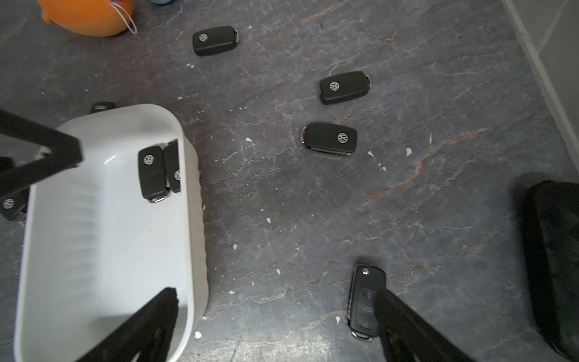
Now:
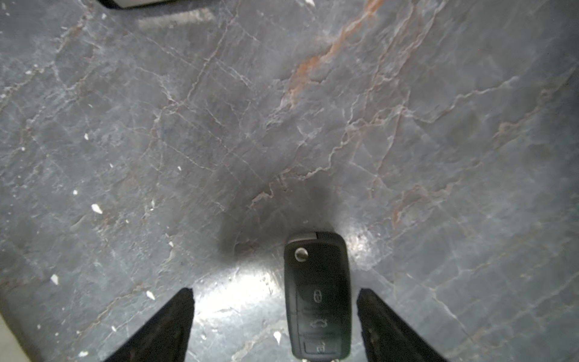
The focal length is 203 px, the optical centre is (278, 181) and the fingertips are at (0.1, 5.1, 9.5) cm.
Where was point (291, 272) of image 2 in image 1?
[358, 279]
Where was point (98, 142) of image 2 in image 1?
[281, 192]
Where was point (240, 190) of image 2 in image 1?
[337, 234]
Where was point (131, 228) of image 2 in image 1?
[281, 234]
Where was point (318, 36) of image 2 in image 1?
[386, 183]
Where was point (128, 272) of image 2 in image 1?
[272, 256]
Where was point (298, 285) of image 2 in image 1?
[360, 286]
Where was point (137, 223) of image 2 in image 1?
[285, 233]
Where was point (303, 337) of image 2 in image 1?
[358, 315]
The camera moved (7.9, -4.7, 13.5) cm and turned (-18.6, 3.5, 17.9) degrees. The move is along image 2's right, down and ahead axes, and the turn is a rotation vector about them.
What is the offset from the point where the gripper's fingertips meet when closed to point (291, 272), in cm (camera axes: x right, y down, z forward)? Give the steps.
In image 1: (358, 279)
Lens distortion: small
Without the rotation = (358, 279) rotated by (18.6, -3.5, -17.9) degrees = (353, 182)
Shift in y = 182 - 272 = -90 px
Pixels from centre = 182 - 181 = 1 px
Depth = (focal length × move down - pixels from centre × move ahead) / shift = (203 × (-4.7) - 1 × 13.5) / (-90) = (-954.1 - 13.5) / (-90) = -967.6 / (-90) = 10.8 cm
Right of the camera ≈ 0.7 cm
Down from the camera ≈ 4.5 cm
Offset = (right, down, depth) - fingertips = (0.7, 4.5, 10.8) - (0.1, 5.1, 9.5) = (0.6, -0.6, 1.3) cm
Would the fingertips close on that exact spot? maybe
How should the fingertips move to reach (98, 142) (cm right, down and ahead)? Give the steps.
In image 1: (281, 192)
Lens distortion: small
Without the rotation = (281, 192) rotated by (18.6, -3.5, -17.9) degrees = (261, 126)
Shift in x = 261 - 98 = 163 px
Pixels from centre = 261 - 278 = -17 px
Depth = (focal length × move right - pixels from centre × move ahead) / shift = (203 × 7.9 - (-17) × 13.5) / 163 = (1603.7 - (-229.5)) / 163 = 1833.2 / 163 = 11.2 cm
Right of the camera ≈ -9.9 cm
Down from the camera ≈ -2.0 cm
Offset = (right, down, depth) - fingertips = (-9.9, -2.0, 11.2) - (0.1, 5.1, 9.5) = (-10.0, -7.1, 1.7) cm
Would the fingertips close on that exact spot? no
